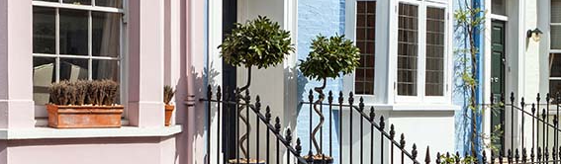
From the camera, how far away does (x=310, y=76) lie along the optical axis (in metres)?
8.94

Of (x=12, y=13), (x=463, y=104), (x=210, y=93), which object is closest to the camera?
(x=12, y=13)

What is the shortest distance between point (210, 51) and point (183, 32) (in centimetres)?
34

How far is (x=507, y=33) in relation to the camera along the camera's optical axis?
39.0ft

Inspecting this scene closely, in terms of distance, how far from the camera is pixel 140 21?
7.33 meters

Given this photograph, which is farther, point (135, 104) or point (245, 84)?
point (245, 84)

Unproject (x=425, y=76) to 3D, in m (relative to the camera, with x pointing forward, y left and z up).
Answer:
(9.91, -1.29, 0.05)

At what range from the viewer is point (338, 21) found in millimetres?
9470

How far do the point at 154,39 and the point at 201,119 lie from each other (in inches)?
43.9

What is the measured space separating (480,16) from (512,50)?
3.27 ft

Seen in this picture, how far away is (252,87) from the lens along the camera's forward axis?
9262 millimetres

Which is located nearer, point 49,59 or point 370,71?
point 49,59

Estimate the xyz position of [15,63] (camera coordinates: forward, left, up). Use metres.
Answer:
(6.71, 1.62, 0.11)

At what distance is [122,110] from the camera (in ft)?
23.7

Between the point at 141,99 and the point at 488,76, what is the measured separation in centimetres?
500

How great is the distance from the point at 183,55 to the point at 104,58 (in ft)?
3.22

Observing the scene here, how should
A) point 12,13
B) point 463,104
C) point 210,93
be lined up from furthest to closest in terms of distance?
point 463,104, point 210,93, point 12,13

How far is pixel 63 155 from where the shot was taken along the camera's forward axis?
6.87m

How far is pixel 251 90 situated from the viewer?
9294 millimetres

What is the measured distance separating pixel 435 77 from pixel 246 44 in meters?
2.46

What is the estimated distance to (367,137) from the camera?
940cm

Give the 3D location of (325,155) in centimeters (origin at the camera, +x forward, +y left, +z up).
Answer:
(909, -36, -60)

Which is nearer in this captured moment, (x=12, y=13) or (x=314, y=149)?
(x=12, y=13)
